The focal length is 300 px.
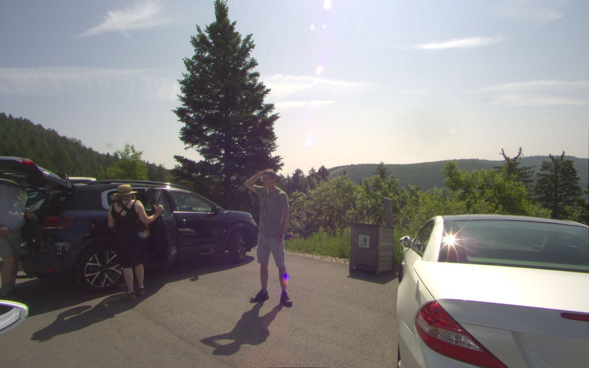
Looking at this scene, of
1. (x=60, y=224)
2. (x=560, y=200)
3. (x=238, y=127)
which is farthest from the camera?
(x=560, y=200)

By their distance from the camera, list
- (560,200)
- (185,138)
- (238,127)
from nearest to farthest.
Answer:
(238,127) → (185,138) → (560,200)

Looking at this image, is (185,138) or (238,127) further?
(185,138)

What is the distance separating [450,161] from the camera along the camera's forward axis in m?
15.4

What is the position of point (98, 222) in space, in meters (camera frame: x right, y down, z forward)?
(-2.93, 0.48, 4.48)

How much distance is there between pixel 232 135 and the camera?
580 inches

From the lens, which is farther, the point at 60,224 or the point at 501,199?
the point at 501,199

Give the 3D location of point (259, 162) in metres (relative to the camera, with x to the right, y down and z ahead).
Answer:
(-1.78, -1.32, 15.22)

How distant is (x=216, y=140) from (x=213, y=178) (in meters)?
3.42

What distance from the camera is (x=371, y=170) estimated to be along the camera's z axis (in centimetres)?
2729

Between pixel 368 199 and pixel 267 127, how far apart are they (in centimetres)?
1001

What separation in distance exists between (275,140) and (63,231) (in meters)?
13.9

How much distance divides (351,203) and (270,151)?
8402 millimetres

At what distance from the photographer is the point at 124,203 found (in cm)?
413

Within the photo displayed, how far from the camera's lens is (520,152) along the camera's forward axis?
50.2 meters

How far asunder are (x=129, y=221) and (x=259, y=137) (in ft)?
39.9

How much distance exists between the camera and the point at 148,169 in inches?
773

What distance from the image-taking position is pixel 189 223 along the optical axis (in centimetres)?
571

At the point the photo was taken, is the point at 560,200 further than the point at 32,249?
Yes

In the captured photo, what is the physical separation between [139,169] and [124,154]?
126 centimetres

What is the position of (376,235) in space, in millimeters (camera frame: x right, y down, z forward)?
(1596, 866, 5886)

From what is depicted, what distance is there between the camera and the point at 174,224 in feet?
17.6

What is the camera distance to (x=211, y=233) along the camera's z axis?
606 cm
